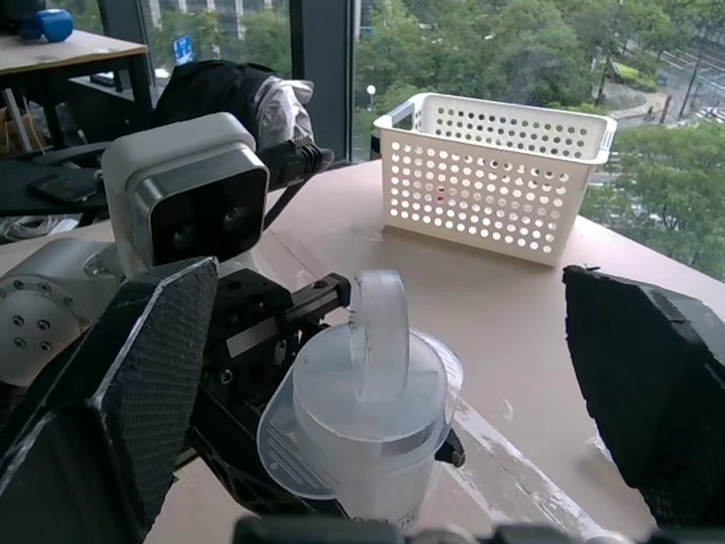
**Taking depth into account, what's the distance between point (266, 524) and point (424, 181)? Report lengths in centimeters. Digits only.**
59.3

**Say how far point (629, 520) is from point (580, 494). Report lengths in centimeters. Digits only.**
3.1

**Please report the distance between the lens and point (523, 116). Report lengths in centimeters. Digits only.**
68.8

**Of point (266, 524) and point (629, 520), is the latter farther from the camera?**
yes

**Which of point (124, 441) and point (411, 184) is the camera farther from?**
point (411, 184)

